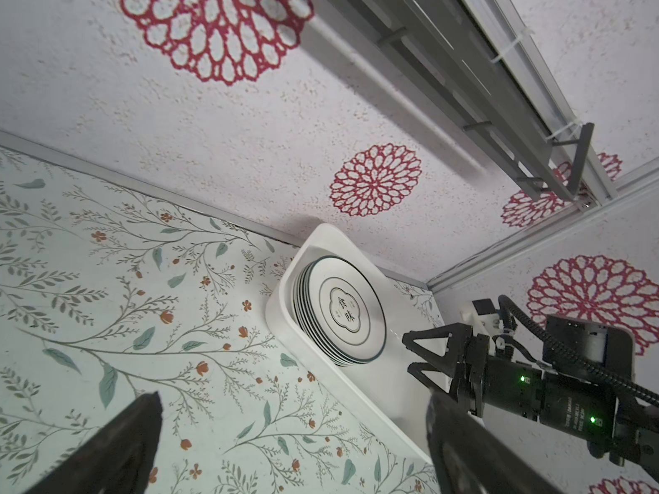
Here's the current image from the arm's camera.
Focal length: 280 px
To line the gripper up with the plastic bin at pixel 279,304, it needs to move 2.4 cm left.
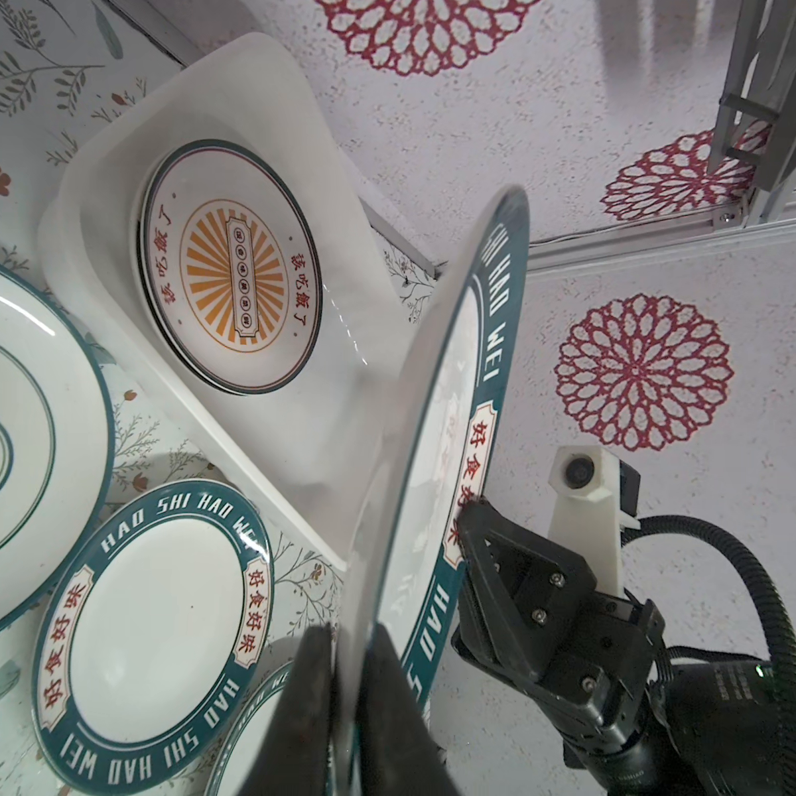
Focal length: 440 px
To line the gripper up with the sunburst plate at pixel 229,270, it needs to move 9.5 cm left.
